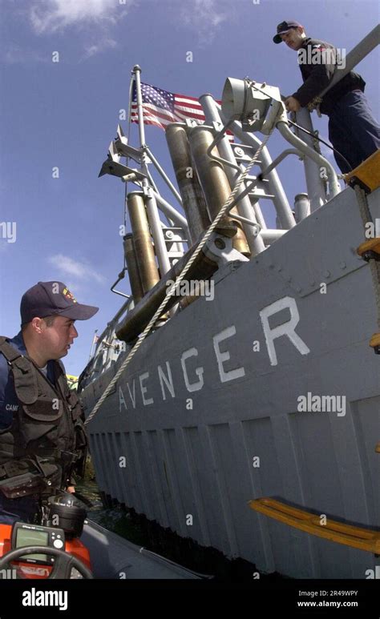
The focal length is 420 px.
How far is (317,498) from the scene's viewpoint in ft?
9.33

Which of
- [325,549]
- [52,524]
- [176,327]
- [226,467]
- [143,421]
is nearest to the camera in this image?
[52,524]

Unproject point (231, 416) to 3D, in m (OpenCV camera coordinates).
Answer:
(0.35, 0.92, 3.64)

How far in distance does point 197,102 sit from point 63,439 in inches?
385

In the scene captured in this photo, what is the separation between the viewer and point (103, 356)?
39.8 ft

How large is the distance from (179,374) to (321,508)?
2.06 meters

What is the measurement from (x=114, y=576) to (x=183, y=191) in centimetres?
543

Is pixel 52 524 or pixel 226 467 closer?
pixel 52 524

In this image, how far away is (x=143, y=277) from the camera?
8.50m

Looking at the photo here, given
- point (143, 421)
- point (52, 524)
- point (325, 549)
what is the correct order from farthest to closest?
point (143, 421) > point (325, 549) > point (52, 524)

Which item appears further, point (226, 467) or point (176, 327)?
point (176, 327)

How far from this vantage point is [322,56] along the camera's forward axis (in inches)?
133

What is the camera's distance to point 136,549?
134 inches

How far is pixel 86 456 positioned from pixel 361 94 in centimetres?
369

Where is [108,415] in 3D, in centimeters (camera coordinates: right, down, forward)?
(-149, 194, 778)

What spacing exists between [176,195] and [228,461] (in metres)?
6.75

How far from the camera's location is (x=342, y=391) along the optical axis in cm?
256

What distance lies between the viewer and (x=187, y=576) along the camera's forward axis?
2.87 metres

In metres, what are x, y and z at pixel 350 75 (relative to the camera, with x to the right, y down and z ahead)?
(1.32, -1.92, 3.48)

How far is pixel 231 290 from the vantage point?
11.9 feet

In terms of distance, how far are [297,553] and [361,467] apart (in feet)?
3.40

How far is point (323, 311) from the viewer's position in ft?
8.75

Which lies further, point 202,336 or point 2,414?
point 202,336
